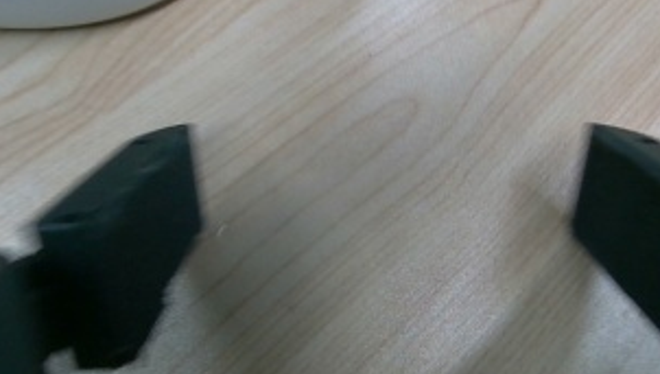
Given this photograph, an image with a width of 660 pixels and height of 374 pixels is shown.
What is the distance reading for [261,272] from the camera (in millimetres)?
101

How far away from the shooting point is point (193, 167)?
8.9cm

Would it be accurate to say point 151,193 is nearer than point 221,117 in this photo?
Yes

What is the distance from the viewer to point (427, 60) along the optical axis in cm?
11.7

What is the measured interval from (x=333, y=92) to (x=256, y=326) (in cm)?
5.6

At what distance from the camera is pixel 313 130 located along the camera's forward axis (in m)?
0.112

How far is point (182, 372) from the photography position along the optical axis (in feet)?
0.310

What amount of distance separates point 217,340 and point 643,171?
0.082 meters

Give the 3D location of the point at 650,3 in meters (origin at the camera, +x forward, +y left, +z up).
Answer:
(0.121, -0.086, 0.050)

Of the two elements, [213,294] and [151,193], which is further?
[213,294]

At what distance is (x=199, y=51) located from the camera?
0.397ft

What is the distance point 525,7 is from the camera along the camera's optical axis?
0.122 m

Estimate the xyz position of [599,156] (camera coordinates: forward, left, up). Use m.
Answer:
(0.082, -0.049, 0.005)

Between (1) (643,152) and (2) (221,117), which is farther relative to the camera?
(2) (221,117)

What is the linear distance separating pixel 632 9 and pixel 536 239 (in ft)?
0.236

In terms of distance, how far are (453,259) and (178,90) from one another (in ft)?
0.249

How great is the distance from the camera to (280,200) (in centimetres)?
10.6

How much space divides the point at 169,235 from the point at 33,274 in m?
0.020

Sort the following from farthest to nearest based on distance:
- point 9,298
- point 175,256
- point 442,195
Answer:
point 442,195, point 175,256, point 9,298

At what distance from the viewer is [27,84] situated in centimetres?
12.0

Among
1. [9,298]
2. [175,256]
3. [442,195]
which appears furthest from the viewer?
[442,195]

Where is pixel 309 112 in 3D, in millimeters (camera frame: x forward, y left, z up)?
(113, 5, 18)
